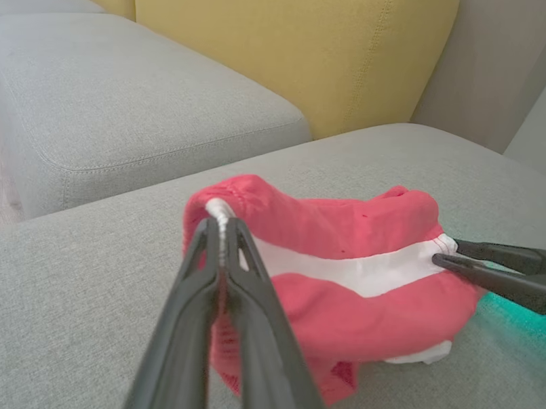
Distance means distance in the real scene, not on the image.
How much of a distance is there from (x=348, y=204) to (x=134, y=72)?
61.3 cm

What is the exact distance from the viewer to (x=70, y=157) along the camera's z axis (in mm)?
448

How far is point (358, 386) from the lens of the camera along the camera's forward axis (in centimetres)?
22.9

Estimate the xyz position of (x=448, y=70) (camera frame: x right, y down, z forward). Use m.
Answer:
(0.430, -0.333, 0.875)

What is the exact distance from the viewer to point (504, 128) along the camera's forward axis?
0.852 m

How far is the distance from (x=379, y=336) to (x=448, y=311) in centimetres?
12.7

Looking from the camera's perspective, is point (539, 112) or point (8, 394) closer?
point (8, 394)

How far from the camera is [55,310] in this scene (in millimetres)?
220

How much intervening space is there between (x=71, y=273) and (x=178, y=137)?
0.337 m

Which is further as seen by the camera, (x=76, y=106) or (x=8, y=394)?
(x=76, y=106)

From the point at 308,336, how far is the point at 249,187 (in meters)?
0.058

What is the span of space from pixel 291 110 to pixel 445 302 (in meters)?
0.560

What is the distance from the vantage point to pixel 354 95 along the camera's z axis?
0.741 metres

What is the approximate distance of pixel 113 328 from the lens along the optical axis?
21.9cm

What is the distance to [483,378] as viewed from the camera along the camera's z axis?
0.258 m

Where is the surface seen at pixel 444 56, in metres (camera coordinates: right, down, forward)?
(0.419, -0.366, 0.869)

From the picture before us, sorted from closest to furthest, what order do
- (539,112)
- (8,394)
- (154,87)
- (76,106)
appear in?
(8,394)
(76,106)
(154,87)
(539,112)

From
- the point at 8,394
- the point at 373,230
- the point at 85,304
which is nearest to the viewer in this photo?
the point at 8,394

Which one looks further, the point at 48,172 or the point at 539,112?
the point at 539,112

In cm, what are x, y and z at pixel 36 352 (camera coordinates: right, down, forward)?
(-15.6, 9.9, 19.4)

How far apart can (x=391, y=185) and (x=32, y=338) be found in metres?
0.419

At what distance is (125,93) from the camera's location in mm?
593

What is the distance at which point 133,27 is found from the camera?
106.9 centimetres
